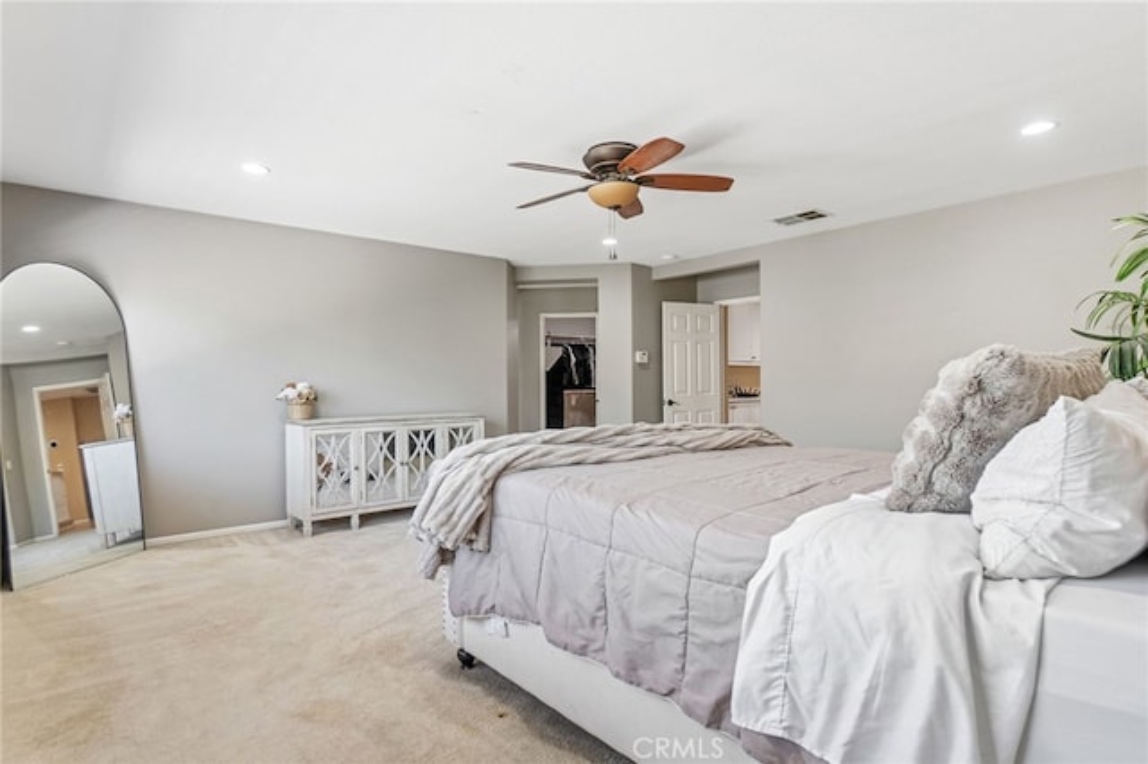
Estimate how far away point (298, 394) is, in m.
4.484
